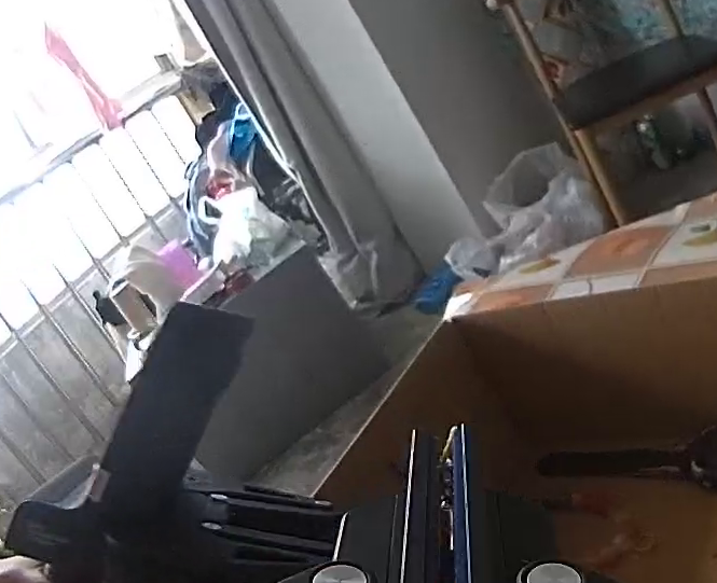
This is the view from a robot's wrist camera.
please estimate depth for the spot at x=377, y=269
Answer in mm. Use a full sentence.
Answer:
The distance from the camera to the spot at x=377, y=269 is 1973 millimeters.
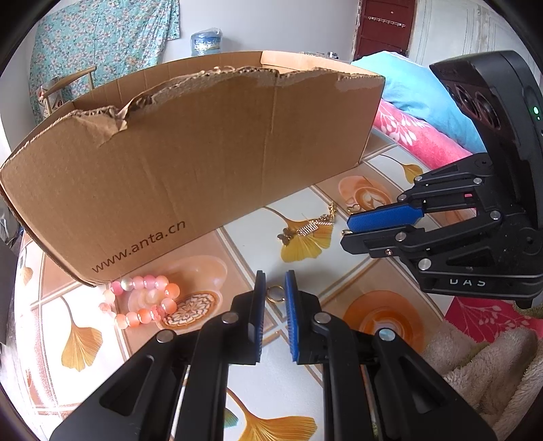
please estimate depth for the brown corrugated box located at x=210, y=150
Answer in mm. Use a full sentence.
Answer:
The distance from the camera to the brown corrugated box located at x=210, y=150 is 105 millimeters.
